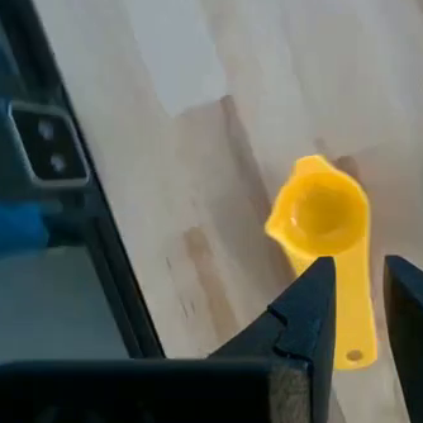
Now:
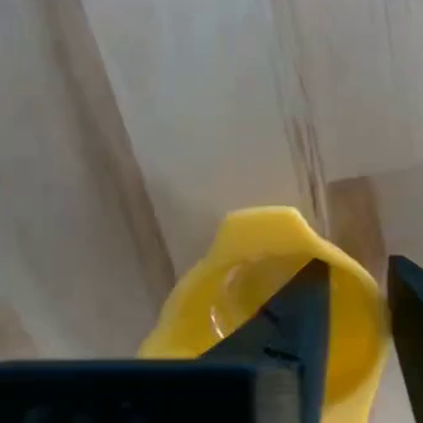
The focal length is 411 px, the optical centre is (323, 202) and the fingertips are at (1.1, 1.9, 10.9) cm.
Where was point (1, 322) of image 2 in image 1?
[199, 239]
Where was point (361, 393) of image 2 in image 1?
[360, 247]
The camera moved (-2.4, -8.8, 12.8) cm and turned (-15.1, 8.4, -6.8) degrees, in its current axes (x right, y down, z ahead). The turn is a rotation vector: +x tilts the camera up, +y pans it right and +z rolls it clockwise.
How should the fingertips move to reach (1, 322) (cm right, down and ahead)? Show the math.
In image 1: (199, 239)
Lens distortion: small
Without the rotation = (199, 239) rotated by (15.1, -8.4, 6.8) degrees = (130, 109)
Parallax in y = 109 - 322 = -213 px
Pixels from centre = 109 - 202 = -93 px
Depth = (focal length * move down - pixels from centre * move ahead) / parallax = (411 * (-8.8) - (-93) * 12.8) / (-213) = (-3616.8 - (-1190.4)) / (-213) = -2426.4 / (-213) = 11.4 cm
Right of the camera ≈ -9.1 cm
Down from the camera ≈ 3.4 cm
From the fingertips = (right, down, depth) - fingertips = (-9.1, 3.4, 11.4) - (1.1, 1.9, 10.9) = (-10.2, 1.5, 0.5) cm
Between the fingers? no
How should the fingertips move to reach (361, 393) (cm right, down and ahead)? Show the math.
In image 1: (360, 247)
Lens distortion: small
Without the rotation = (360, 247) rotated by (15.1, -8.4, 6.8) degrees = (300, 139)
Parallax in y = 139 - 393 = -254 px
Pixels from centre = 139 - 202 = -63 px
Depth = (focal length * move down - pixels from centre * move ahead) / parallax = (411 * (-8.8) - (-63) * 12.8) / (-254) = (-3616.8 - (-806.4)) / (-254) = -2810.4 / (-254) = 11.1 cm
Right of the camera = (x - centre x) * depth / focal length = (361 - 323) * 11.1 / 411 = 1.0 cm
Down from the camera = (y - centre y) * depth / focal length = (393 - 202) * 11.1 / 411 = 5.2 cm
From the fingertips = (right, down, depth) - fingertips = (1.0, 5.2, 11.1) - (1.1, 1.9, 10.9) = (-0.1, 3.3, 0.2) cm
Between the fingers? no
